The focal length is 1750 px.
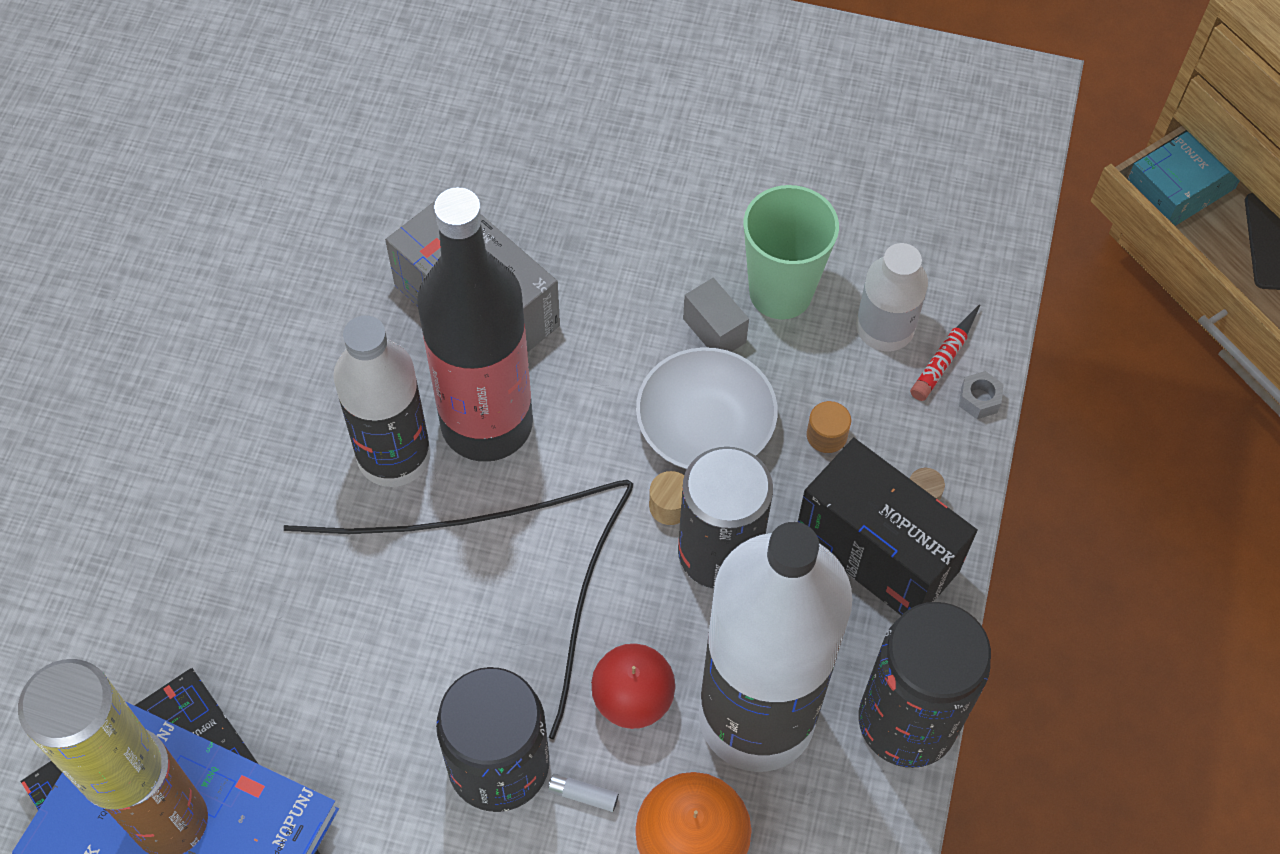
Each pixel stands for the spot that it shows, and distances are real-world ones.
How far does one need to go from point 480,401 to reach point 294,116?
40.9cm

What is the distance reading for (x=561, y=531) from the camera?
54.63 inches

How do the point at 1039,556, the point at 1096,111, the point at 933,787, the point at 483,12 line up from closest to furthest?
the point at 933,787 → the point at 483,12 → the point at 1039,556 → the point at 1096,111

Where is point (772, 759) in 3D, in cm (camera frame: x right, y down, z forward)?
(9.6, 24.2, 127.3)

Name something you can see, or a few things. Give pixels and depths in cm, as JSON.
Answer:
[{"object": "box", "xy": [885, 528], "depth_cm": 130.4}, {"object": "cylinder", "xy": [666, 497], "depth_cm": 137.1}]

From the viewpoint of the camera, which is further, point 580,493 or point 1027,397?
point 1027,397

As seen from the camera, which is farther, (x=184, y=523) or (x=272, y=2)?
(x=272, y=2)

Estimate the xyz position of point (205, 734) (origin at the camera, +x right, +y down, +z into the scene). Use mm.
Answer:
(-320, 226, 1289)

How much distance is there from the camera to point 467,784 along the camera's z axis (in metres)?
1.228

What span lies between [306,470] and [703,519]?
34.9 cm

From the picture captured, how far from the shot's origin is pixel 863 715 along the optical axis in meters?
1.287

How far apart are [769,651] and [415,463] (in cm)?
41.0

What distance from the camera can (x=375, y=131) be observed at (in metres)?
1.571

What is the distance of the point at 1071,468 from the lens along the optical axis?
2.286 metres

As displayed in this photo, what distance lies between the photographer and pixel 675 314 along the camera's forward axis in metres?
1.484

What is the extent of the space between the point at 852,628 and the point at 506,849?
312 mm

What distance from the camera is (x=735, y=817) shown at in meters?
1.214

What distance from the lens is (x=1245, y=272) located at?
2.187 meters
